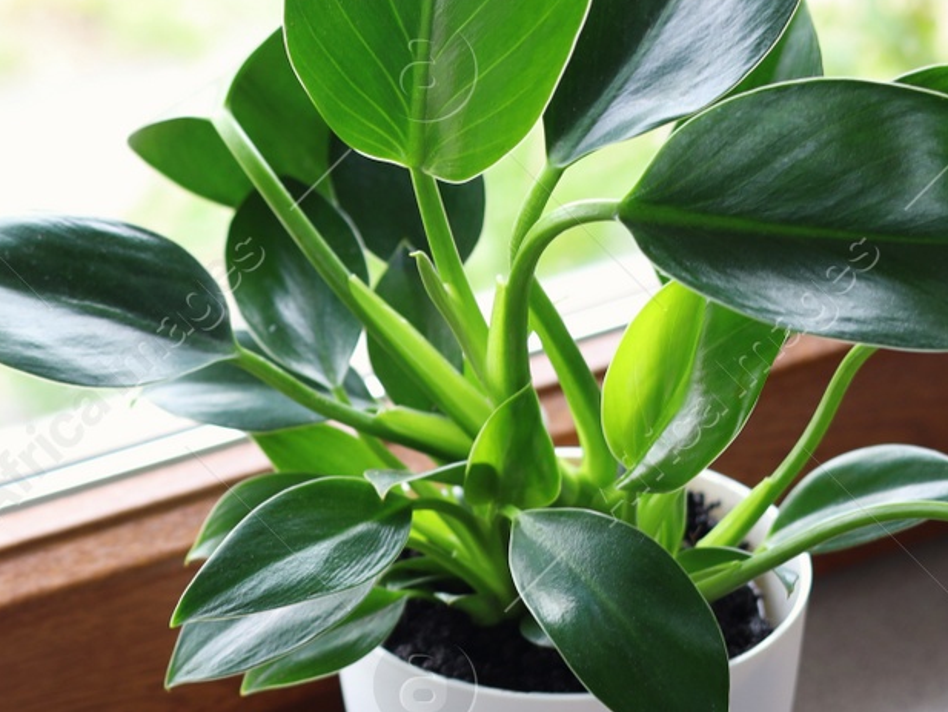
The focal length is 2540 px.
the plant stem near column 360, row 289 camera range - 71 cm
est. distance the plant stem near column 360, row 289 to the large green leaf near column 887, row 222 - 16 cm
viewer distance to the large green leaf near column 887, row 222 - 61 cm
measured depth of the surface at column 945, row 612 - 98 cm
sensor-to-surface at column 647, row 628 distance - 64 cm
